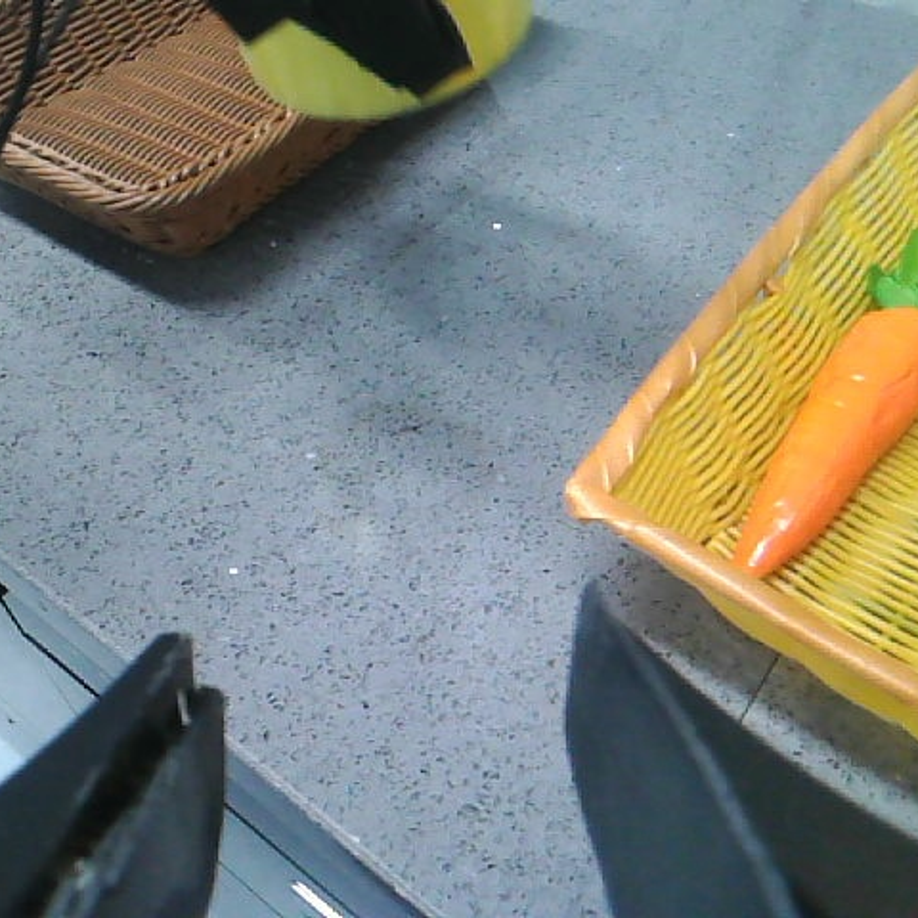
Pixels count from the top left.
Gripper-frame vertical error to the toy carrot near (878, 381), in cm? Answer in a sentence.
In the gripper frame, the vertical correction needed to align with the toy carrot near (878, 381) is 3.4cm down.
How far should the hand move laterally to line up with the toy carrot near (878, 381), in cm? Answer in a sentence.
I need to move sideways to line up with the toy carrot near (878, 381), and the move is 18.5cm to the right.
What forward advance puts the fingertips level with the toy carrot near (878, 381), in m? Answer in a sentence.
The approach-axis offset between the TCP and the toy carrot near (878, 381) is 0.241m.
